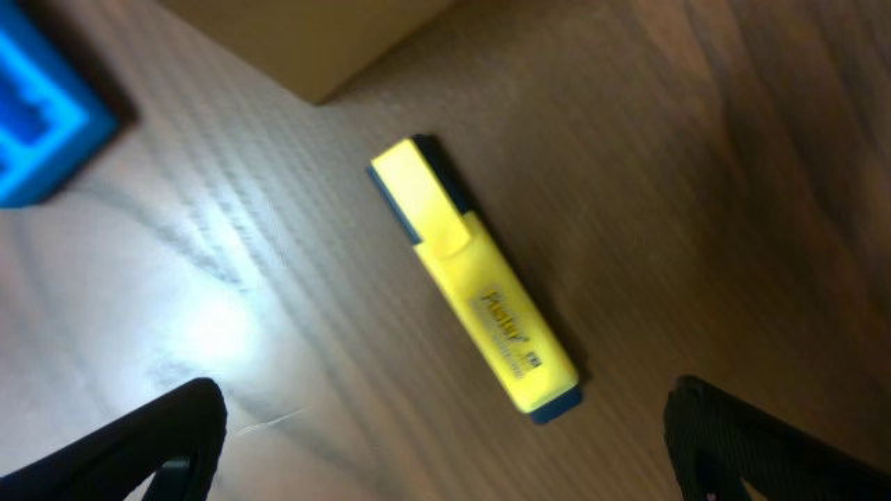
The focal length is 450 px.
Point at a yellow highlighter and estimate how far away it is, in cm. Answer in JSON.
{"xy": [455, 249], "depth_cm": 16.2}
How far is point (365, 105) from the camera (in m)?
0.17
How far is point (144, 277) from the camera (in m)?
0.18
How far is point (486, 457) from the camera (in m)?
0.18
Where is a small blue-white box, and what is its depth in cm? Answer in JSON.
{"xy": [57, 120], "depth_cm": 15.8}
